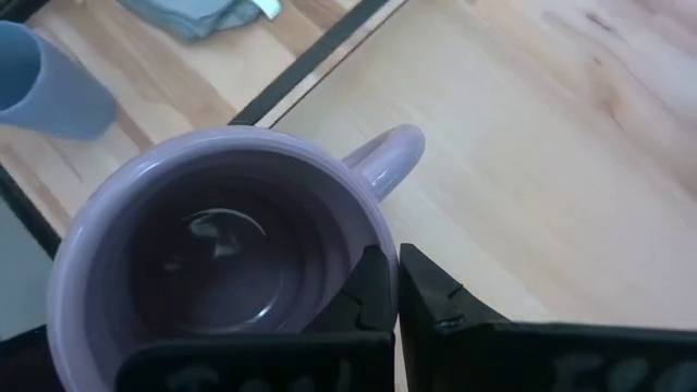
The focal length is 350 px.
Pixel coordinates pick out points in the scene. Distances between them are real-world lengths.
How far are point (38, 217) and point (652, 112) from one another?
2.181ft

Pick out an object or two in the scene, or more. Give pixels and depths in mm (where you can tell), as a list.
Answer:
- black strip [316, 60]
- shelf [545, 163]: 357 mm

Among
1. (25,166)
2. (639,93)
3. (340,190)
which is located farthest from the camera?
(25,166)

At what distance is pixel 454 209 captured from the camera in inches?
14.05

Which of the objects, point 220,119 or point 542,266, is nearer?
point 542,266

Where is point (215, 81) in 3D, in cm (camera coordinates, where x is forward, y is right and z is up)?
(39.9, -15.3, 13.3)

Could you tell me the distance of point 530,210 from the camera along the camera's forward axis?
0.351m

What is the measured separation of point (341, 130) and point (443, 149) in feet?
0.360

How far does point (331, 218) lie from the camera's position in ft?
0.395

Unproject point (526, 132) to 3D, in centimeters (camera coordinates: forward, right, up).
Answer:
(36.4, 18.3, 6.8)

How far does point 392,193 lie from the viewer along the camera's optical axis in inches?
14.34

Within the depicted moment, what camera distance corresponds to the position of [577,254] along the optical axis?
341 mm

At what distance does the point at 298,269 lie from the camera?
0.468 feet

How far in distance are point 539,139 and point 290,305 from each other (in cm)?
32.7

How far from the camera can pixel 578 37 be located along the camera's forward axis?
1.232 ft

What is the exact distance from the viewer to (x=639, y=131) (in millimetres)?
355

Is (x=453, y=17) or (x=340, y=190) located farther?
(x=453, y=17)

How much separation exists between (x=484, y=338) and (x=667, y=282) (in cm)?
40.6
